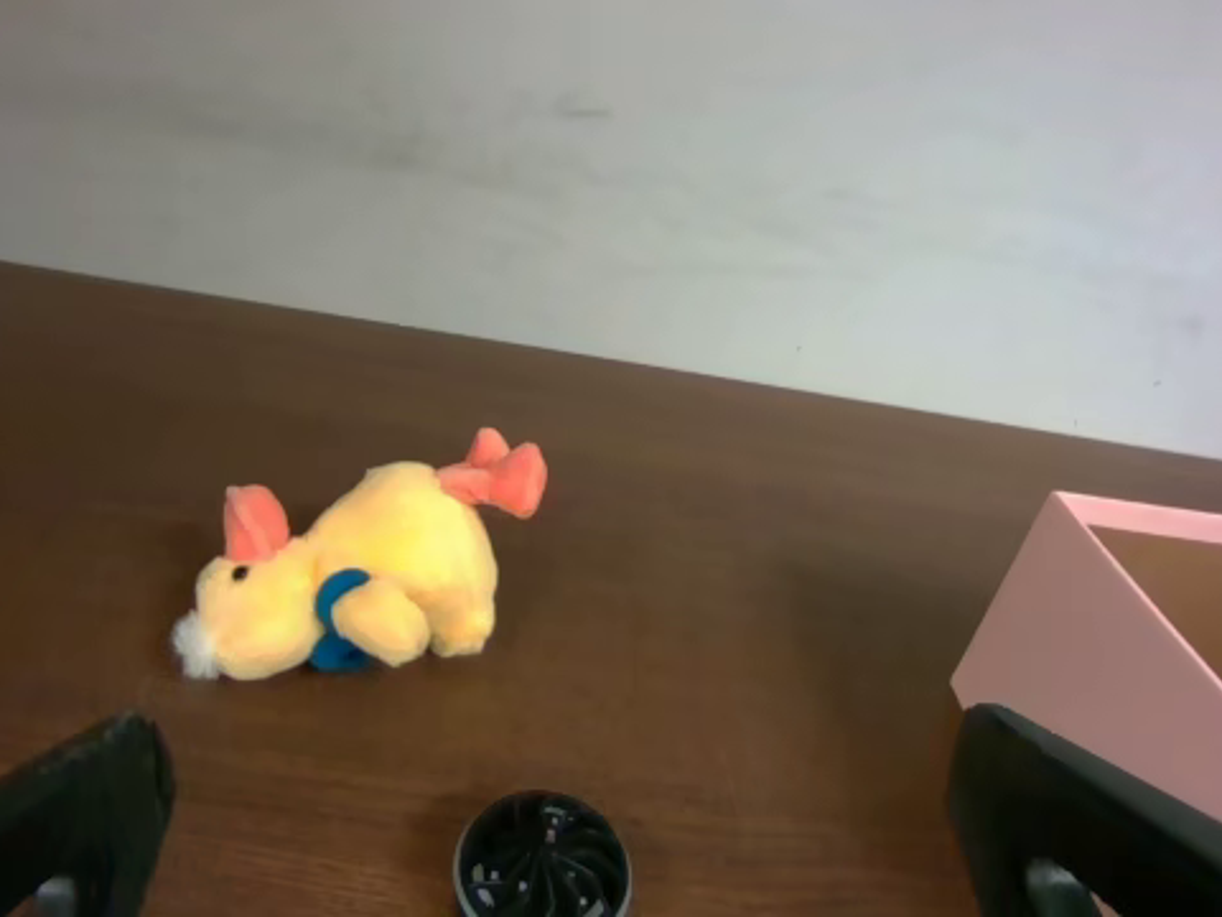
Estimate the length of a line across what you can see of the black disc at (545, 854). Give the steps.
True size ≈ 5.0 cm
Edges: (456, 854), (625, 854)
Size in the image = 625 − 456 = 169 px
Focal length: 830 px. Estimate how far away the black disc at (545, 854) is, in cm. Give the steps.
Depth = focal length × true size / size in the image = 830 × 5.0 / 169 = 24.6 cm
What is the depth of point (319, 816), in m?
0.266
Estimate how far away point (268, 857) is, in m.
0.252
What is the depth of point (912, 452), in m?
0.558
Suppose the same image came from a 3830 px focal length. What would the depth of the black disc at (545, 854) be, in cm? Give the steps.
Depth = focal length × true size / size in the image = 3830 × 5.0 / 169 = 113.3 cm
